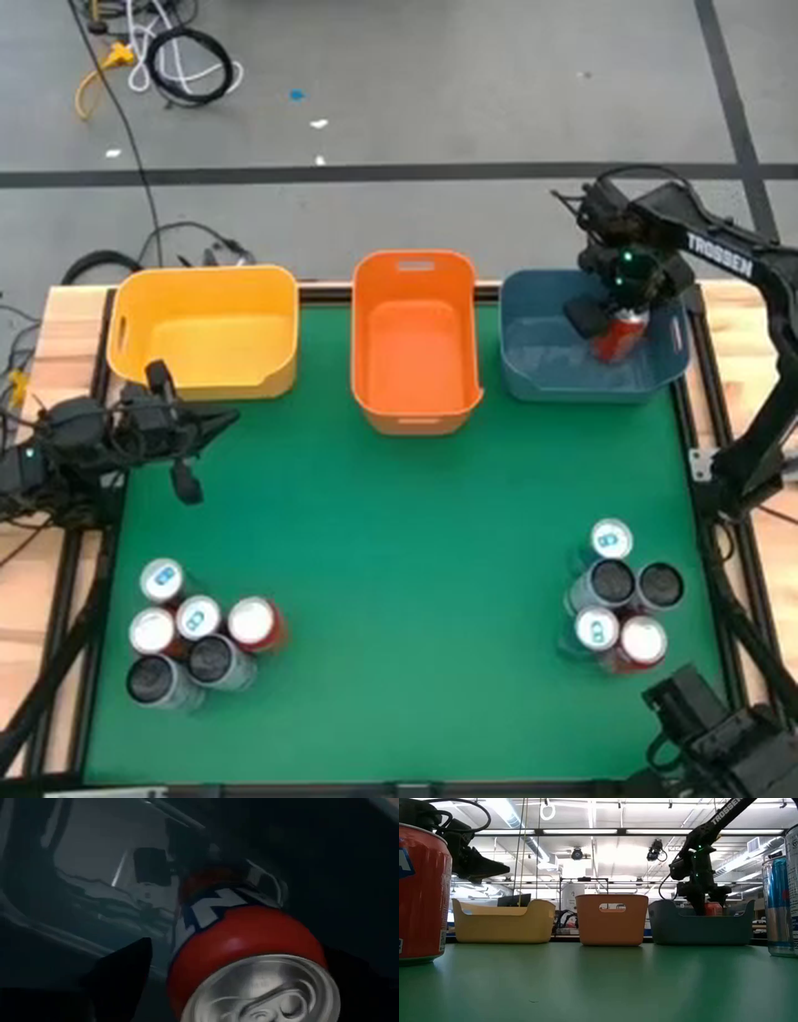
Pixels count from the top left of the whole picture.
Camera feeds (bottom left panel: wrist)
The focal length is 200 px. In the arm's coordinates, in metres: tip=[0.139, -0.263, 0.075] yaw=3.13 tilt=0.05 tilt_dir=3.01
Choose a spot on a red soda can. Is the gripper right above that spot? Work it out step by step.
Red soda can: pixel (250, 966)
Where the gripper would land: (221, 945)
Offset right in the picture ≈ 0.004 m
Offset up in the picture ≈ 0.016 m, after correcting for the viewing angle (in raw pixels, the point is below the landing spot)
Picture right, in the arm's axes = (cos(yaw), sin(yaw)) = (cos(3.13), sin(3.13)) = (-1.000, 0.012)
Picture up, in the arm's axes = (-sin(yaw), cos(yaw)) = (-0.012, -1.000)
Move = offset right × picture right + offset up × picture up = 0.004 × (-1.000, 0.012) + 0.016 × (-0.012, -1.000) = (-0.004, -0.016) m
Target = tip + move = (0.139, -0.263) + (-0.004, -0.016) = (0.135, -0.279) m
Length of the move = √((-0.004)² + (-0.016)²) = 0.016 m
Lined up (within 0.02 m)? 0.016 < 0.02, so yes
